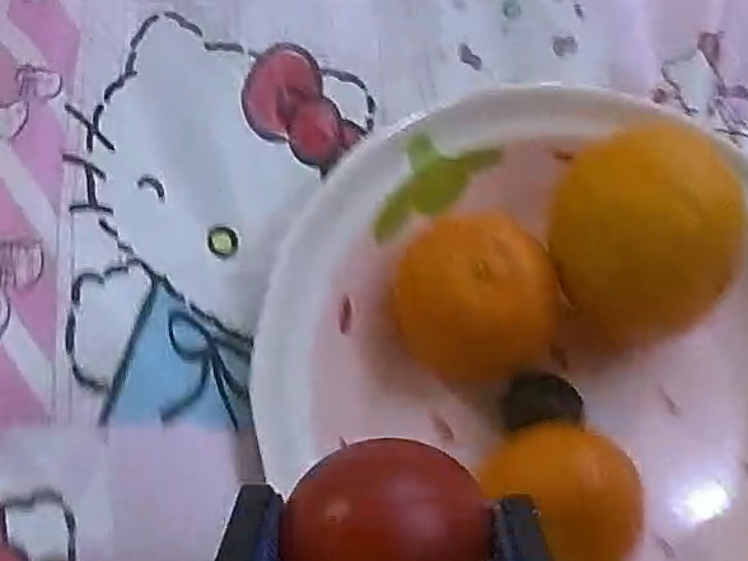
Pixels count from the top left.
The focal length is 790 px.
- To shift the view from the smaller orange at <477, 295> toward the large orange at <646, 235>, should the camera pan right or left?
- right
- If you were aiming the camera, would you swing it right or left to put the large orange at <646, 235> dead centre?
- right
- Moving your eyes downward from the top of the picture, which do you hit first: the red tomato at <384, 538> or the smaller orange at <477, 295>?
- the smaller orange
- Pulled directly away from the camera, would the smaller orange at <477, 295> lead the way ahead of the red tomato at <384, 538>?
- yes
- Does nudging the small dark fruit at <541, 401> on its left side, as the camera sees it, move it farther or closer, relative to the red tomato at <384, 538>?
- farther
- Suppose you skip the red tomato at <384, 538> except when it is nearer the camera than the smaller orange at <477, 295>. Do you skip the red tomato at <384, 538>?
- no
